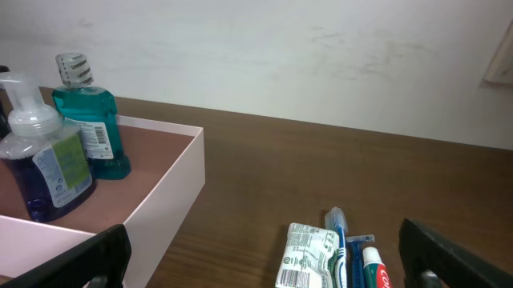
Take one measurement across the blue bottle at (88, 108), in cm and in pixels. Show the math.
Real size ≈ 17.5 cm
Endpoints: (59, 54), (125, 176)
Size in pixels = √((125 − 59)² + (176 − 54)²) = 139 px
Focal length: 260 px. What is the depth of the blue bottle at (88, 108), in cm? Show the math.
Depth = focal length × real size ÷ size in pixels = 260 × 17.5 ÷ 139 = 32.7 cm
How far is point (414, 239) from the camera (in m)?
0.08
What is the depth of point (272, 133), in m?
0.56
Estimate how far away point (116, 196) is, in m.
0.35
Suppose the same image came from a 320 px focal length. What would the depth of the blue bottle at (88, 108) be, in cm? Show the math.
Depth = focal length × real size ÷ size in pixels = 320 × 17.5 ÷ 139 = 40.3 cm
